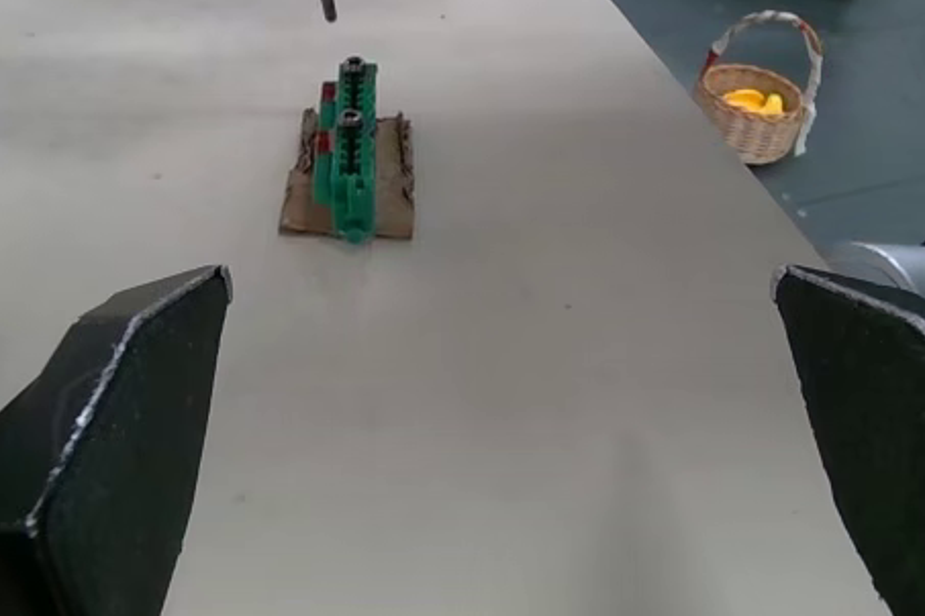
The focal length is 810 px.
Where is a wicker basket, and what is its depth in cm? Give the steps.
Pixel: (760, 137)
Edges: (702, 76), (814, 96)
Size in the image = sqrt((814 - 702)^2 + (96 - 76)^2) = 114 px
Real size: about 18.3 cm
Depth = focal length * real size / size in the image = 810 * 18.3 / 114 = 130.0 cm
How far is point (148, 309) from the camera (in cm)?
7.7
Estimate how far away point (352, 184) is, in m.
0.153
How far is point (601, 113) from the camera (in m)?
0.200
